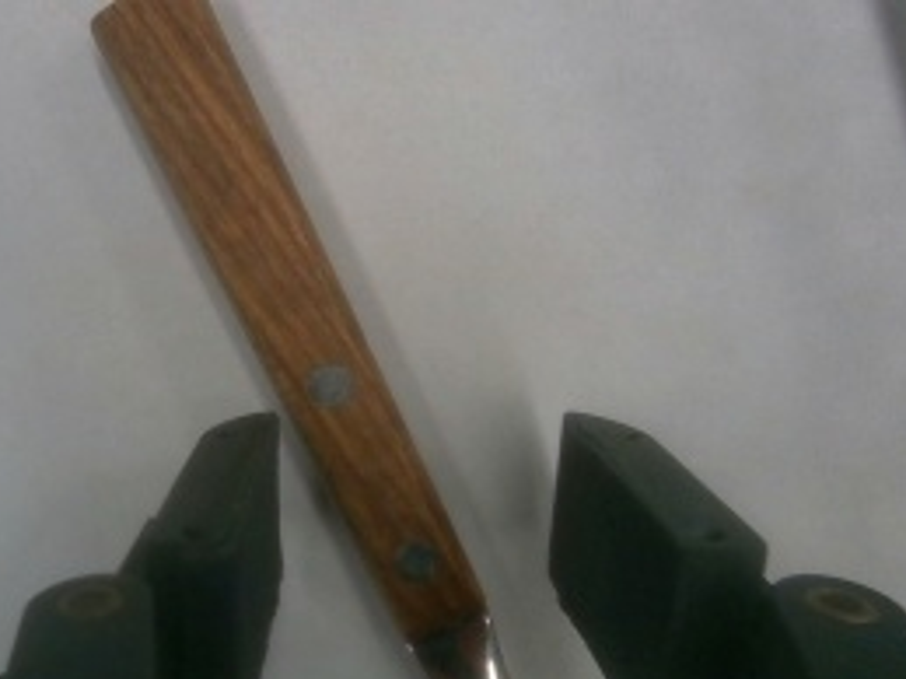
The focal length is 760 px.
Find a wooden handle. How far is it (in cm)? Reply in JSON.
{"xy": [162, 40], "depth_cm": 10.3}
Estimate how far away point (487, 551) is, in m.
0.119
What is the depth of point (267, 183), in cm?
10.4
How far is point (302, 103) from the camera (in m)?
0.113
